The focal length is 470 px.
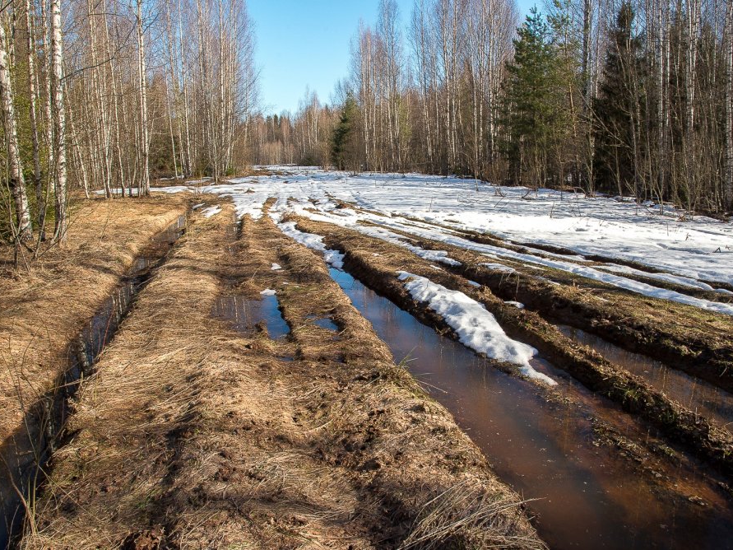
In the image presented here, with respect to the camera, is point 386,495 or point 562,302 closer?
point 386,495

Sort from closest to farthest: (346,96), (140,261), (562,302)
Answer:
(562,302) → (140,261) → (346,96)

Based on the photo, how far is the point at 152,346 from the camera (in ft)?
16.8

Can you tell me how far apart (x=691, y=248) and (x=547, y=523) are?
951cm

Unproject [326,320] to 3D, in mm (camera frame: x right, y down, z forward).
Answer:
(-542, 613, 6281)

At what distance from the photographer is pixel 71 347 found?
5589 millimetres

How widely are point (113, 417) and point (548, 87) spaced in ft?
73.3

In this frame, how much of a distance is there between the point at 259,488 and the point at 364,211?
51.3 feet

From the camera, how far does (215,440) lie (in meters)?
3.33

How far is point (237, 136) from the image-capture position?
129 ft

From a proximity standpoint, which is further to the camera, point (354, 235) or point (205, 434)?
point (354, 235)

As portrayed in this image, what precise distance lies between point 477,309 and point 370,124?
4168cm

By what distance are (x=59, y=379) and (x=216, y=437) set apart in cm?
256

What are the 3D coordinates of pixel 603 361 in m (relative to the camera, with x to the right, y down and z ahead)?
(2.46, 0.90, 4.89)

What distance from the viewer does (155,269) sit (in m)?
9.03

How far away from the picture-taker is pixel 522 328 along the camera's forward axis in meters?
5.97

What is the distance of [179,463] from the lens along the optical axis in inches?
122

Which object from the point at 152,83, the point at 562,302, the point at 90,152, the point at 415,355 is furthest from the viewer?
the point at 152,83

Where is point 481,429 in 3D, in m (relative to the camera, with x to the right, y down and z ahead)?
(0.98, 1.31, 3.98)

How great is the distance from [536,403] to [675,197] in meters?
13.9

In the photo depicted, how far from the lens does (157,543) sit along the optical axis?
2437mm

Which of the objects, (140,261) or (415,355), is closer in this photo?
(415,355)

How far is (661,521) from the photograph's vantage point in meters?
2.93
